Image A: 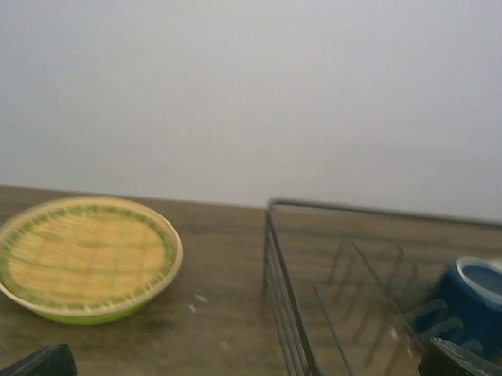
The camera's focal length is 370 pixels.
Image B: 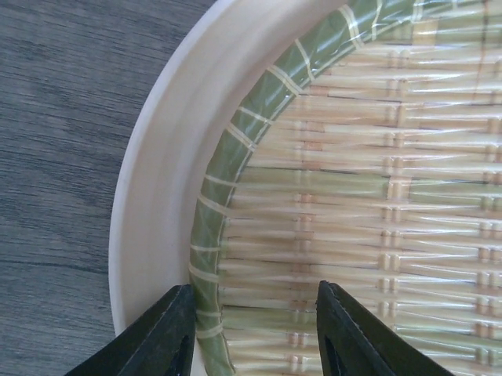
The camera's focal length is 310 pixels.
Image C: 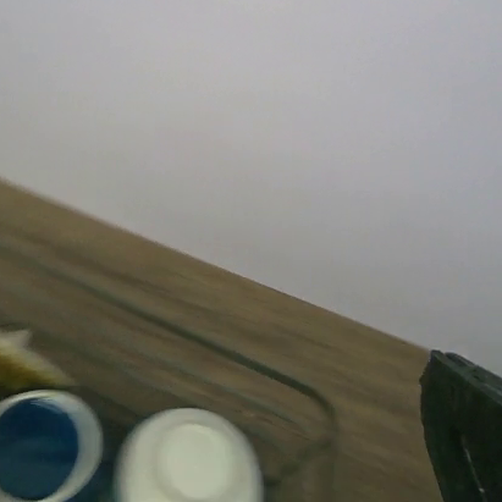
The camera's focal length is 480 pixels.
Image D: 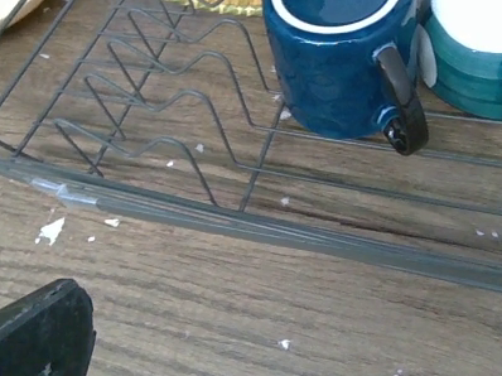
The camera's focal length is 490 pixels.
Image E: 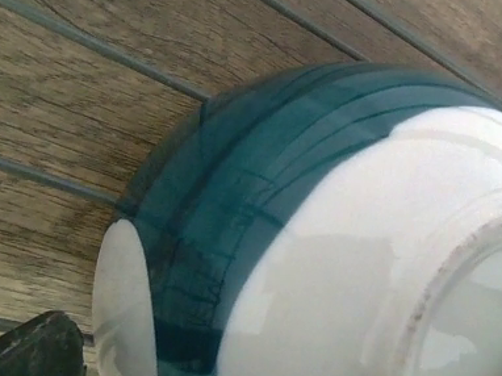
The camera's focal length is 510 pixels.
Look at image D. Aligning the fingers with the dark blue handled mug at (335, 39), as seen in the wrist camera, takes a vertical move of one centimetre up.
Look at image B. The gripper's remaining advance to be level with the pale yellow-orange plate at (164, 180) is one centimetre.
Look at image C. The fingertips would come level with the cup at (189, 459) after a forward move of fourteen centimetres.
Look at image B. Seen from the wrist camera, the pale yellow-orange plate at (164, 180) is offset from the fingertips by three centimetres left.
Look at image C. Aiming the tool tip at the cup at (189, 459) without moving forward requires zero centimetres left and twenty-one centimetres down.
